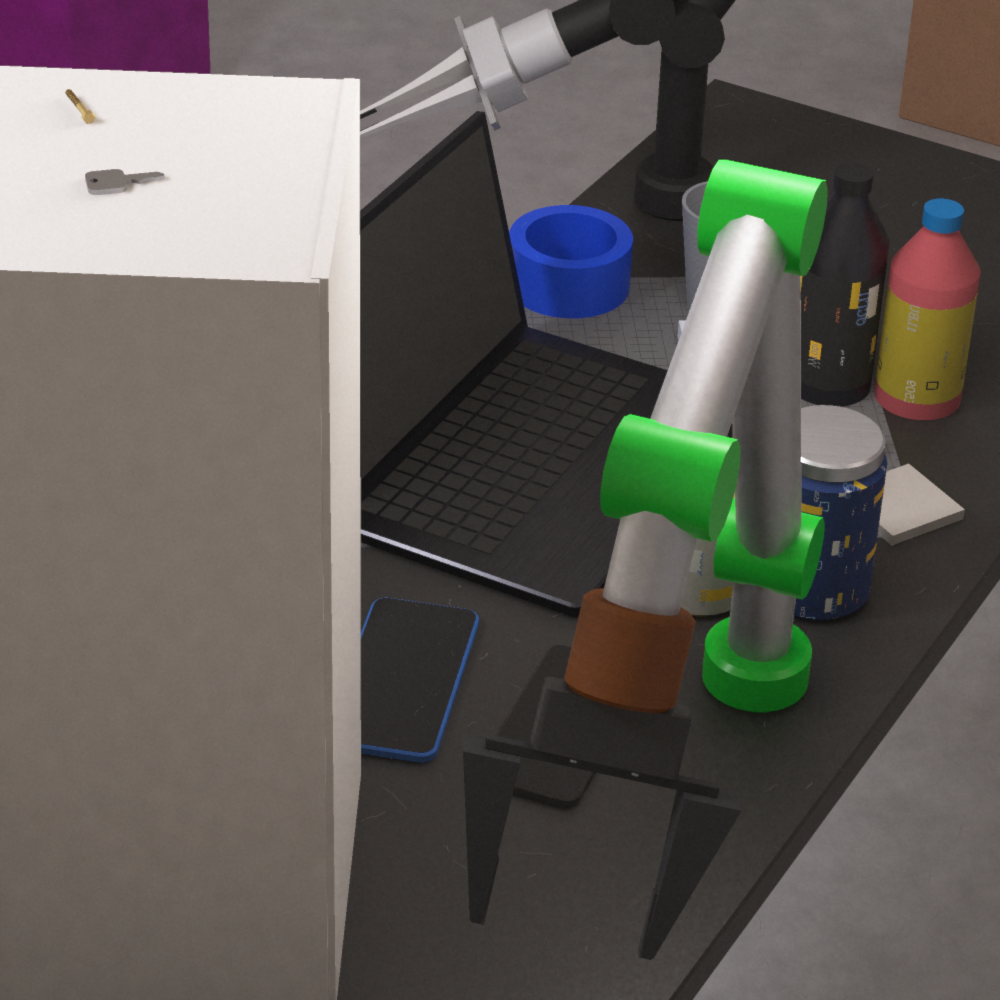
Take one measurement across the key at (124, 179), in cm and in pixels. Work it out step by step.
Physical span: about 4.0 cm
Opposite edges: (86, 183), (164, 176)
Span in the image = sqrt((164 - 86)^2 + (183 - 176)^2) = 78 px
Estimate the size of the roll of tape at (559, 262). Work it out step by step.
Physical span: about 9.4 cm
Opposite edges: (515, 262), (630, 262)
Span in the image = 630 - 515 = 115 px
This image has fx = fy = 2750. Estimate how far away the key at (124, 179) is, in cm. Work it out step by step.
Depth = focal length * physical span / span in the image = 2750 * 4.0 / 78 = 141.0 cm
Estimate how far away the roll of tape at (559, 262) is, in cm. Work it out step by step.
Depth = focal length * physical span / span in the image = 2750 * 9.4 / 115 = 224.8 cm
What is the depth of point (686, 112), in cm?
234.4
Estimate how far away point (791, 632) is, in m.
1.860
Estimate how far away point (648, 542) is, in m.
1.445
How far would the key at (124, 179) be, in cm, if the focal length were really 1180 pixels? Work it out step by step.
Depth = focal length * physical span / span in the image = 1180 * 4.0 / 78 = 60.5 cm
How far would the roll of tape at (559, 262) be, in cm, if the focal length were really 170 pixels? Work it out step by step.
Depth = focal length * physical span / span in the image = 170 * 9.4 / 115 = 13.9 cm
